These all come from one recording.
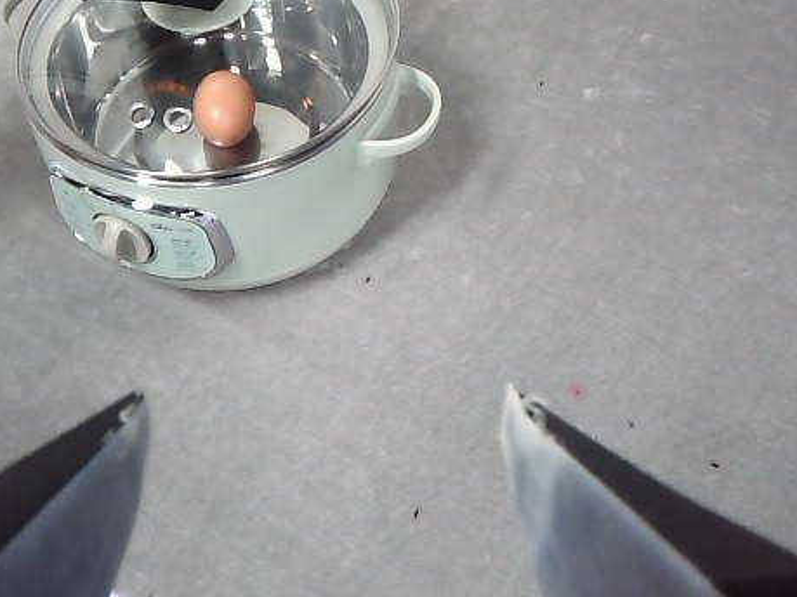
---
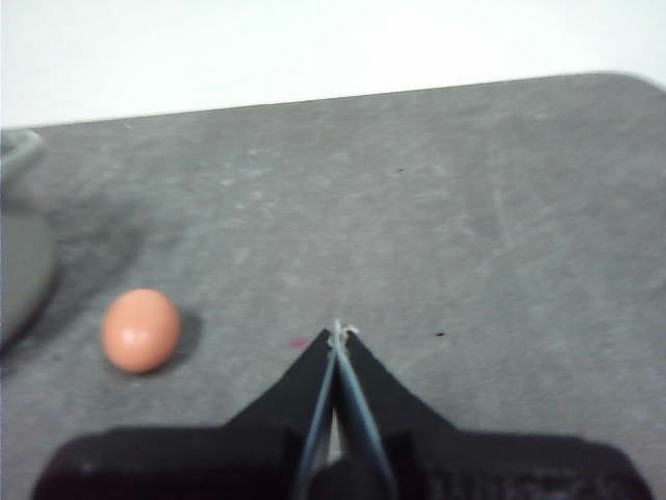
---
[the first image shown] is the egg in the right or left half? left
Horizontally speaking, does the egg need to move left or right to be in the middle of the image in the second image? right
